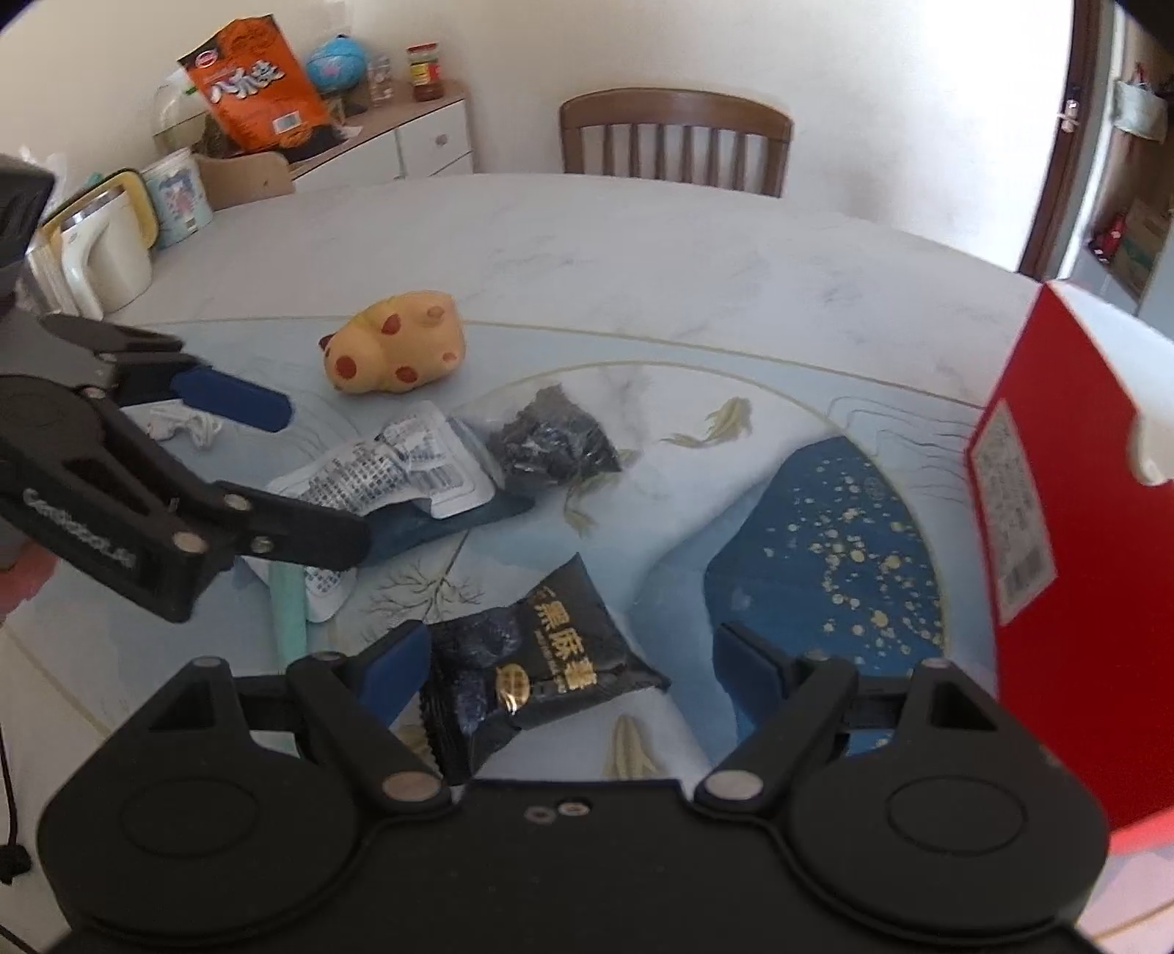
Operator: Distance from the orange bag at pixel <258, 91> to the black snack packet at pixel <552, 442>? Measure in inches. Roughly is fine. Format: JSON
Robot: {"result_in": 30}
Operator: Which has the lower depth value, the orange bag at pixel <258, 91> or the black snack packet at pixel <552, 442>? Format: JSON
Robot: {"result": "black snack packet"}
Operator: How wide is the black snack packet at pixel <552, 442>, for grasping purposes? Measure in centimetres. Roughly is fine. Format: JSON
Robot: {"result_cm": 4}
